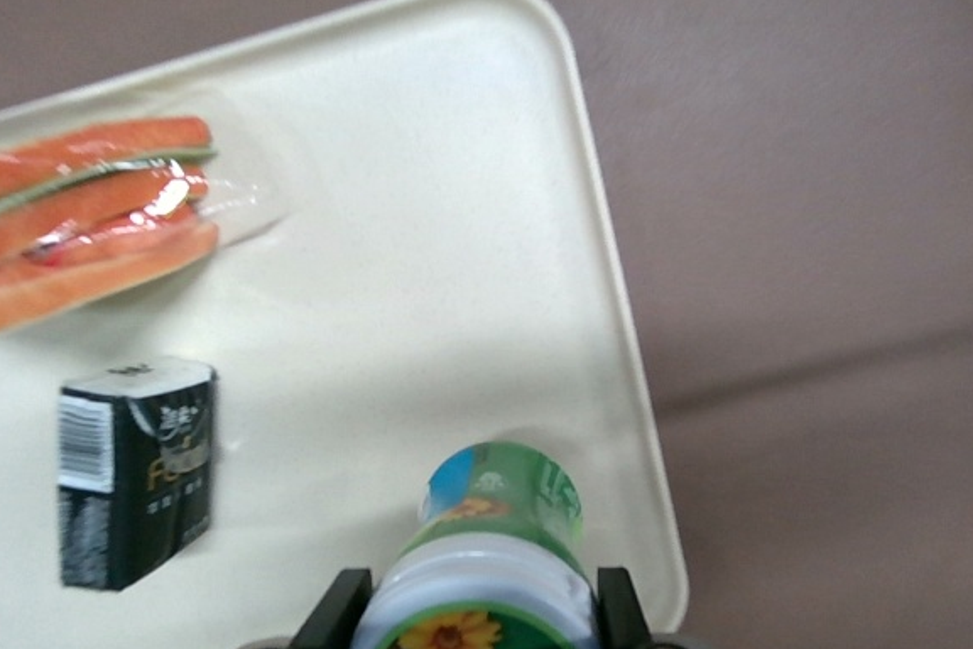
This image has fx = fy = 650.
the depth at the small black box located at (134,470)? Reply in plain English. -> The depth is 0.224 m.
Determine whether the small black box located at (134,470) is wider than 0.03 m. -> Yep.
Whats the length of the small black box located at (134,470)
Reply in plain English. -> It comes to about 0.080 m.
